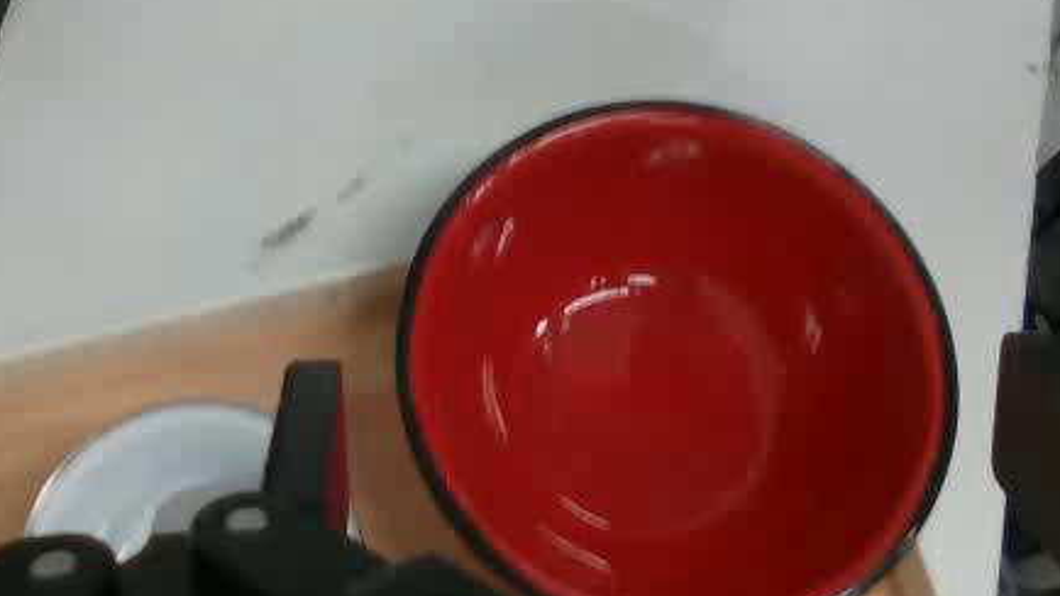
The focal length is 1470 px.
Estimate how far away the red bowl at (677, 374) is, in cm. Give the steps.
Physical size: about 15.5 cm
Edge pixels: (398, 374), (950, 350)
Size in pixels = sqrt((950 - 398)^2 + (374 - 350)^2) = 553 px
Depth = focal length * physical size / size in pixels = 1470 * 15.5 / 553 = 41.2 cm
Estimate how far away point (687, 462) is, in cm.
44.6
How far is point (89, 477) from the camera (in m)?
0.427
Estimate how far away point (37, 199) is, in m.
0.492
